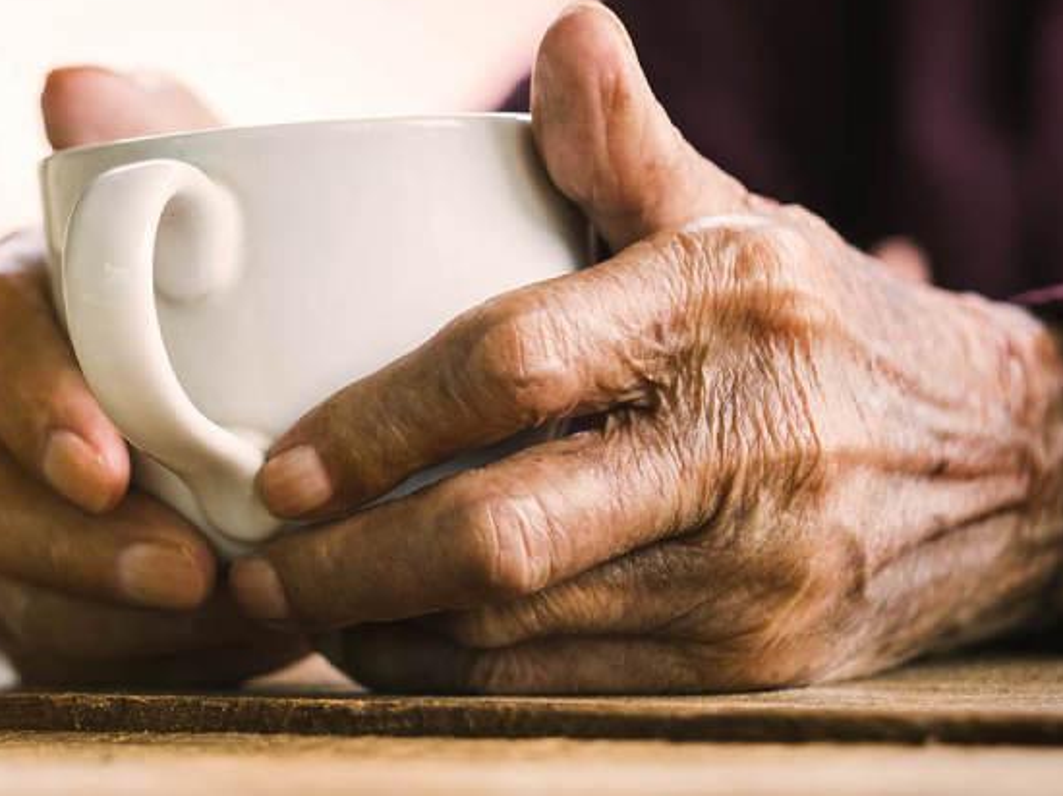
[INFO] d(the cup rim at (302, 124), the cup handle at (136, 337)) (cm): 4.7
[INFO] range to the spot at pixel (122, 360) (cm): 46.9
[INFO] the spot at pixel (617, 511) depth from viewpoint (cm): 48.4
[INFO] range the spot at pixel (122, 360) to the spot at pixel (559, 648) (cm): 10.2
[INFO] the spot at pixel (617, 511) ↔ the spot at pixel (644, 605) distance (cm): 2.5
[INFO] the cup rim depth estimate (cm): 47.2
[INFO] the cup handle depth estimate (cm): 46.8
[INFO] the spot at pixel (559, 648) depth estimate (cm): 50.3
